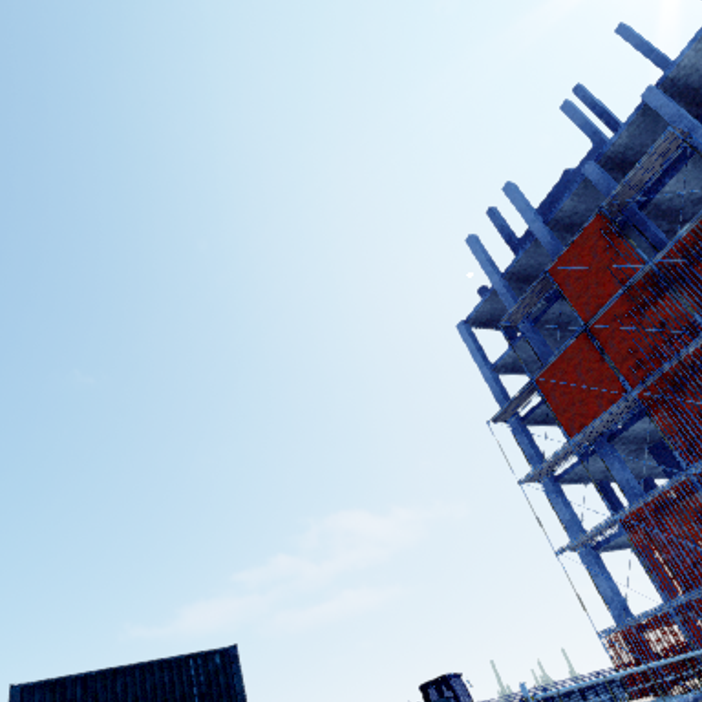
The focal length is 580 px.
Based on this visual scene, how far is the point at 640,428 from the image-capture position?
30.2 meters

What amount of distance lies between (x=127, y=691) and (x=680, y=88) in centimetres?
3431

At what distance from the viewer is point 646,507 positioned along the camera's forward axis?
1034 inches

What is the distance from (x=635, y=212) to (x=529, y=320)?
7.94m

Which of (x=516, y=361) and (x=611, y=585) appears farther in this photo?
(x=516, y=361)

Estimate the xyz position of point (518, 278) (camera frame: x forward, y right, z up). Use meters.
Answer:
(38.06, 10.12, 4.29)

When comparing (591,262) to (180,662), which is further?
(591,262)

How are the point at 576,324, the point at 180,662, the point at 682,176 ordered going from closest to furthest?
1. the point at 180,662
2. the point at 682,176
3. the point at 576,324

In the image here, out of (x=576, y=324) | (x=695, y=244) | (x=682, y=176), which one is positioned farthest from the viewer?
(x=576, y=324)

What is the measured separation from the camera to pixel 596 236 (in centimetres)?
2950

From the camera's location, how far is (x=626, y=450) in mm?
32144

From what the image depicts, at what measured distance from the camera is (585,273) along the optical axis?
29834mm

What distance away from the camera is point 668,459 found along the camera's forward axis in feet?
105

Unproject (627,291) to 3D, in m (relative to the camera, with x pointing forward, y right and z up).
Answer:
(27.90, 12.19, 2.50)

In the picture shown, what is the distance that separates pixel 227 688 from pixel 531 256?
29475 millimetres

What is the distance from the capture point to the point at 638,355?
89.2ft

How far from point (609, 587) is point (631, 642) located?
2.53 metres

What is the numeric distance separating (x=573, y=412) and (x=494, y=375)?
8.10 m

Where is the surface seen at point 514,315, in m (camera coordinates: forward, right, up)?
(34.32, 8.98, 1.83)

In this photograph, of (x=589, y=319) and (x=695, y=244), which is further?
(x=589, y=319)

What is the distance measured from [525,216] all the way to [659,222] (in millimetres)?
7067

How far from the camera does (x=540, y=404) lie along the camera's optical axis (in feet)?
113

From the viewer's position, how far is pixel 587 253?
29.8 m
